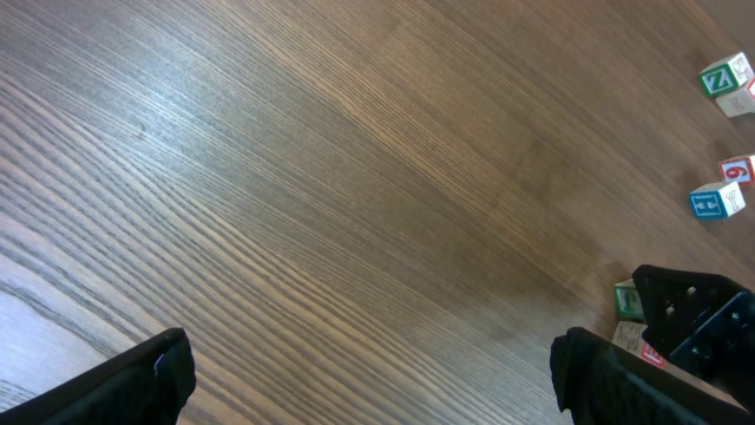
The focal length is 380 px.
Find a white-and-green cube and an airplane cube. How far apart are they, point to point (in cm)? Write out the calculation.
White-and-green cube: pixel (625, 291), depth ≈ 35.7 cm
Airplane cube: pixel (716, 200), depth ≈ 38.8 cm
Difference across the image ≈ 14.3 cm
Depth difference = 38.8 - 35.7 = 3.1 cm
Total distance = sqrt(difference across the image^2 + depth difference^2) = sqrt(14.3^2 + 3.1^2) = 14.6 cm
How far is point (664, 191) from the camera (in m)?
0.401
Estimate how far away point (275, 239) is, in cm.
28.3
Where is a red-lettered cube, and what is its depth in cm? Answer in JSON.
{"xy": [735, 167], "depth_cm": 41.7}
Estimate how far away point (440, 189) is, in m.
0.326
